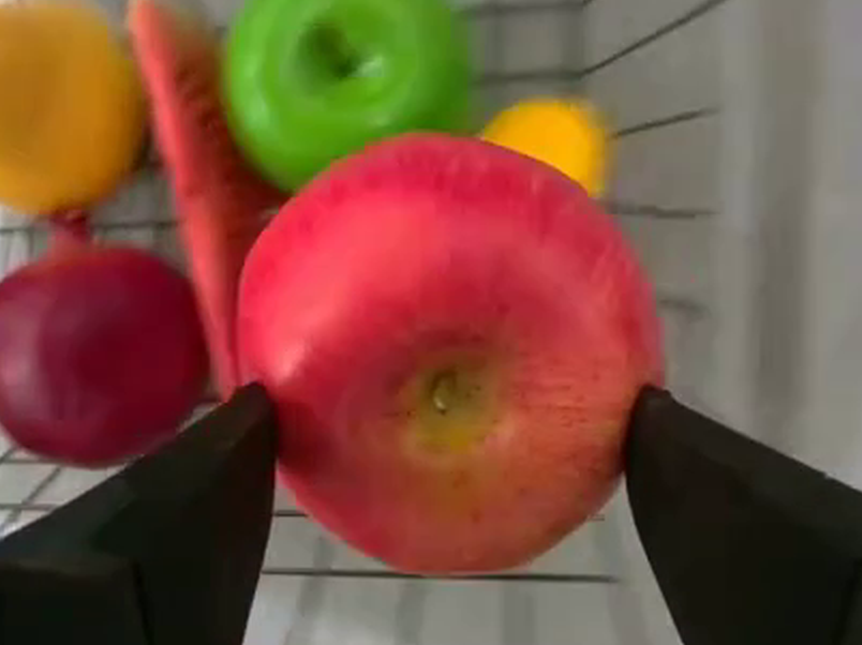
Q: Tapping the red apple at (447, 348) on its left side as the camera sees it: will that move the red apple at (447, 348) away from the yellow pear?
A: yes
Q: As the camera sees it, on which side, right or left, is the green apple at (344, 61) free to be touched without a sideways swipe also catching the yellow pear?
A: right
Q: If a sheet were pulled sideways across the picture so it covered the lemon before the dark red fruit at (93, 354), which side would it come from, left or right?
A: right
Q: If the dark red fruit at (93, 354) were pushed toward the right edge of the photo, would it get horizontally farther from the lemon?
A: no
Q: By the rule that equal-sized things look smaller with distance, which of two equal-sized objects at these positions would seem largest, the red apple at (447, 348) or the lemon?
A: the red apple
